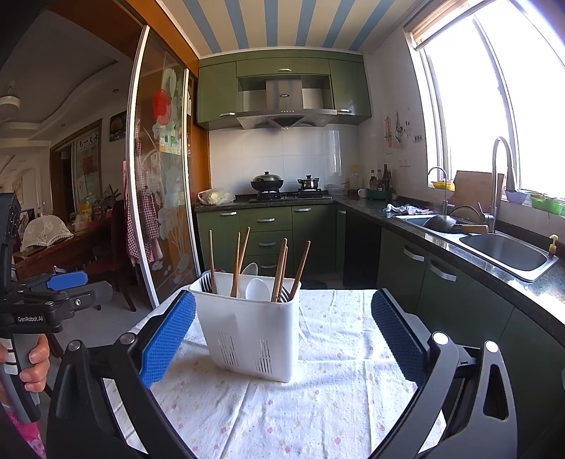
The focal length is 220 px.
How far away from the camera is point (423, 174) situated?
132.6 centimetres

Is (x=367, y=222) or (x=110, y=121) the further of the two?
(x=110, y=121)

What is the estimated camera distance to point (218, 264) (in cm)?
202.8

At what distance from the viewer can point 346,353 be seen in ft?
1.07

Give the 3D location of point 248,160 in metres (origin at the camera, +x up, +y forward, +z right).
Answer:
(0.814, 2.313, -0.359)

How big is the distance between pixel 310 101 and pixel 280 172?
36.05 inches

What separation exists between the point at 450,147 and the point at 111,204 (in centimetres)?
336.4

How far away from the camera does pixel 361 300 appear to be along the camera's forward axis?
0.49 metres

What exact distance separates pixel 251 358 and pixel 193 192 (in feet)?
6.35

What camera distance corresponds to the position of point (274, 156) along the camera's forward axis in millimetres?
2312

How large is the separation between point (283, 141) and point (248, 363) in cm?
234.0

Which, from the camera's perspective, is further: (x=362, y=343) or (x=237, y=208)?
(x=237, y=208)

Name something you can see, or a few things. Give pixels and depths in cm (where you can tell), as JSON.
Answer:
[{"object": "holder", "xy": [251, 328], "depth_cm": 25.3}, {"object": "sink", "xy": [505, 252]}]

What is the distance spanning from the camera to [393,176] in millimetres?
1751

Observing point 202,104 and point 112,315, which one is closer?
point 112,315

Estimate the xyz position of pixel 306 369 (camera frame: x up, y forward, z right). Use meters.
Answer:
(-0.219, 0.299, 0.041)

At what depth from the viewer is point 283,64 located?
1692mm

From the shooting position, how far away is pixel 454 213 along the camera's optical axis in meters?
0.91
